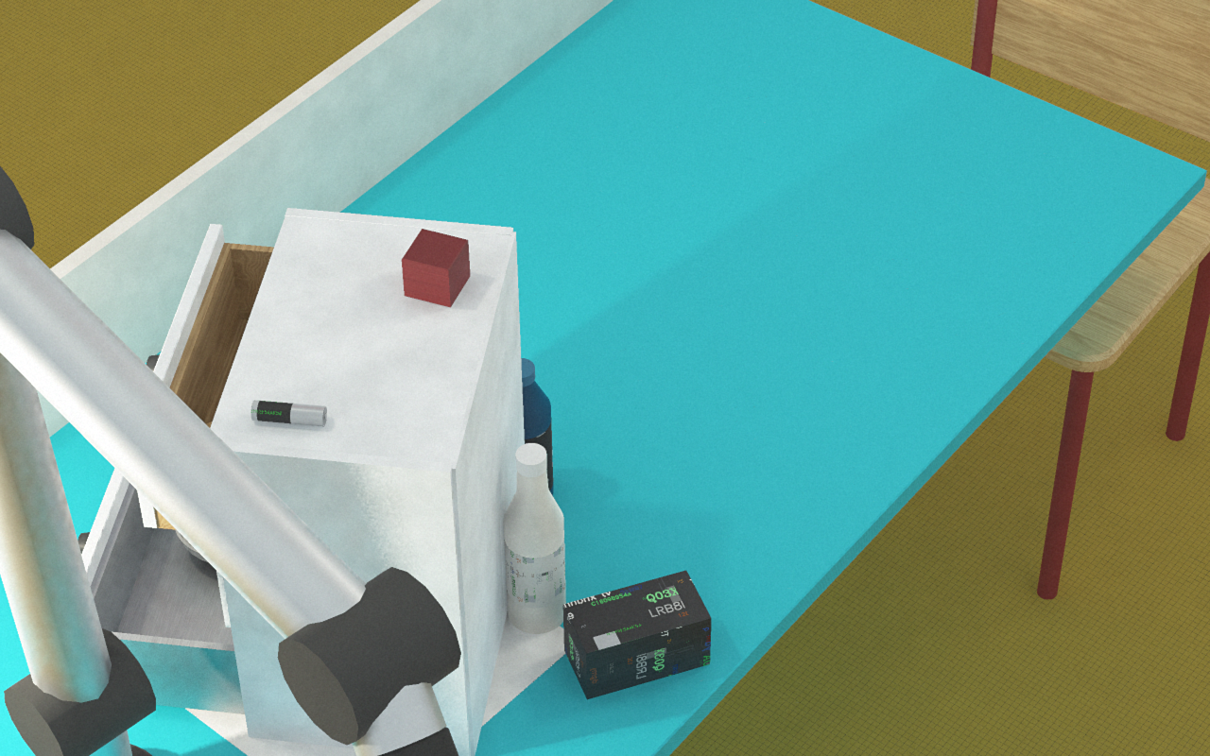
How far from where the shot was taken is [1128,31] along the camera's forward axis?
350.2 cm

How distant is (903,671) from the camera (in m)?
3.56

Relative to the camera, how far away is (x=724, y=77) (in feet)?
11.06

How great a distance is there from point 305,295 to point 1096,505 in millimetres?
1652

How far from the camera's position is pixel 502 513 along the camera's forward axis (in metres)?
2.62

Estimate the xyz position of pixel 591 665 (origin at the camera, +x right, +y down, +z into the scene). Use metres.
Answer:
(-0.013, 0.283, 2.605)

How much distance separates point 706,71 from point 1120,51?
57.8 cm

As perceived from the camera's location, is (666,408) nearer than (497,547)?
No

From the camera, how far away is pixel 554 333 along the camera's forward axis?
9.936 feet

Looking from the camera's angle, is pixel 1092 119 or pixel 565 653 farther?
pixel 1092 119

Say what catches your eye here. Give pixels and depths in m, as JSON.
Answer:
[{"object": "battery", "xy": [288, 413], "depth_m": 2.338}, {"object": "box", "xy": [637, 634], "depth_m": 2.606}]

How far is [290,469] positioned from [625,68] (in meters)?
1.20

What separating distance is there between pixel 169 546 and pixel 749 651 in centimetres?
61.6

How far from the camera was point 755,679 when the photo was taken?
355.1 cm

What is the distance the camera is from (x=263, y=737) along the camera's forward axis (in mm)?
2605

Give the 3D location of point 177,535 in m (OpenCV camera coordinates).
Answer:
(-0.450, 0.165, 2.785)

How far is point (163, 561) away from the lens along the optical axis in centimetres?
275.8

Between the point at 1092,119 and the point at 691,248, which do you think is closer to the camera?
the point at 691,248
